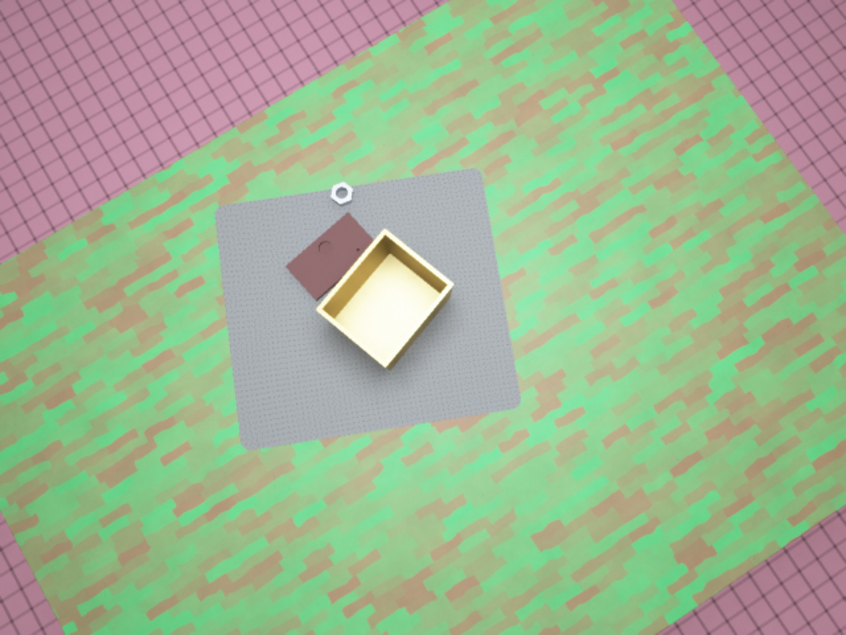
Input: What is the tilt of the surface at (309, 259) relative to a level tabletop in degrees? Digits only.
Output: 0
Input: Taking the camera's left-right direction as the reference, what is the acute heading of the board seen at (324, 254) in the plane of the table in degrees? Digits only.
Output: 42
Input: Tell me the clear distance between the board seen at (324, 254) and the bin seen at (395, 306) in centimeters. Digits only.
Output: 1.6
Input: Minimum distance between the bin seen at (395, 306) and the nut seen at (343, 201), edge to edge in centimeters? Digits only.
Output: 10.1
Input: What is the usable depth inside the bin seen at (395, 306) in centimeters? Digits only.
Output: 12.1
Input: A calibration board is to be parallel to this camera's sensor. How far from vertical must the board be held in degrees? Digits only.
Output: 83
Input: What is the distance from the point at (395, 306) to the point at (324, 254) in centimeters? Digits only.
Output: 14.4
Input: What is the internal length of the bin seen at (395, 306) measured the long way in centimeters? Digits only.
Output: 14.0
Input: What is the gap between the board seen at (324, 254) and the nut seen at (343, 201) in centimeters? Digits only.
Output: 1.5
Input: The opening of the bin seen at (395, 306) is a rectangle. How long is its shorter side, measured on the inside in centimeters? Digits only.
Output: 11.6
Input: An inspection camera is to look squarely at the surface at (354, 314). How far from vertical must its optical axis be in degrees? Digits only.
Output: 0
